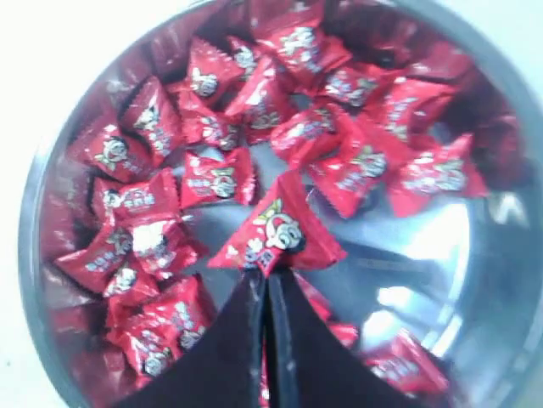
### how far away is the surface at (47, 164) from the surface at (90, 88)
Answer in mm. No need to be exact.
Approximately 40 mm.

### The steel bowl at (42, 289) is how far from the camera? Answer in mm. No need to be exact.
199 mm from the camera.

### In the actual world, the surface at (462, 211) is how far from the surface at (141, 330)? Answer in mm. No need to be exact.
Close to 169 mm.

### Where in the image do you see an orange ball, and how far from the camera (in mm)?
I'd need a view that shows the orange ball, and this one doesn't.

### Find a red candy. Give the pixel, then the depth in mm.
(277, 231), 112 mm

